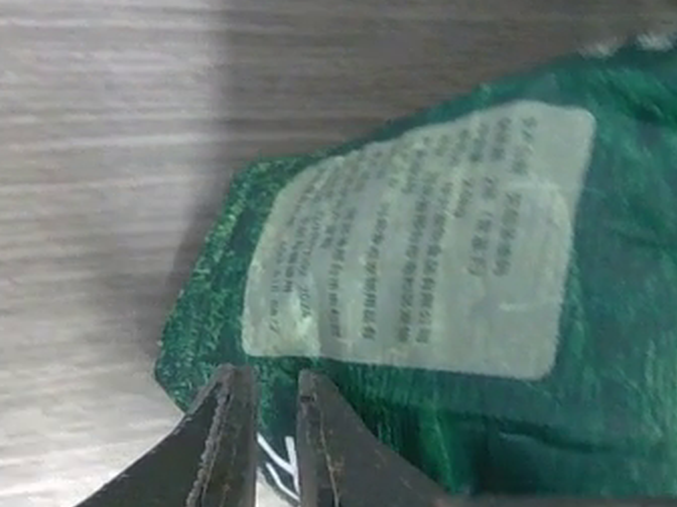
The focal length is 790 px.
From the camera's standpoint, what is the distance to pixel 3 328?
7.13 inches

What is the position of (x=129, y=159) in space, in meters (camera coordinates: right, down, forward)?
(-0.050, -0.023, 0.190)

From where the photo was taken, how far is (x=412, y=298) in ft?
0.401

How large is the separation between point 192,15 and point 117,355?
0.280ft

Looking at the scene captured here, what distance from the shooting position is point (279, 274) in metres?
0.156

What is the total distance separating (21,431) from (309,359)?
0.086 meters

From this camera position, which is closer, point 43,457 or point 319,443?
point 319,443

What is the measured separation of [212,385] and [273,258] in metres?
0.037

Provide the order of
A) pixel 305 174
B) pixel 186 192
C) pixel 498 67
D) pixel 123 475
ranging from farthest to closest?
pixel 498 67
pixel 186 192
pixel 305 174
pixel 123 475

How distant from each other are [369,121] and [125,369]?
0.091 meters

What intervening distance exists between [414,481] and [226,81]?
0.437ft

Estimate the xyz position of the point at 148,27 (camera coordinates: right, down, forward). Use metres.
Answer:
(-0.046, -0.054, 0.190)

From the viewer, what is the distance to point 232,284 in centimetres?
17.5

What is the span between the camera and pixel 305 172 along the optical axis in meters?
0.175

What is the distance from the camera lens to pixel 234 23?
19.8 centimetres

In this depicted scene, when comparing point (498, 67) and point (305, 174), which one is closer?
point (305, 174)

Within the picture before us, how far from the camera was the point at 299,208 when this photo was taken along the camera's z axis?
0.160m

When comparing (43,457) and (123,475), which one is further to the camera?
(43,457)

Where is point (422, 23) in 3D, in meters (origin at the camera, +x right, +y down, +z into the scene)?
(0.022, -0.062, 0.219)

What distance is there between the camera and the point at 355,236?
13.8 cm

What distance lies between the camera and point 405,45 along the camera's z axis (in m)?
0.218

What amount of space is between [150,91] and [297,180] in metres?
0.048

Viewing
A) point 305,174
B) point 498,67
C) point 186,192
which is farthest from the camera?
point 498,67
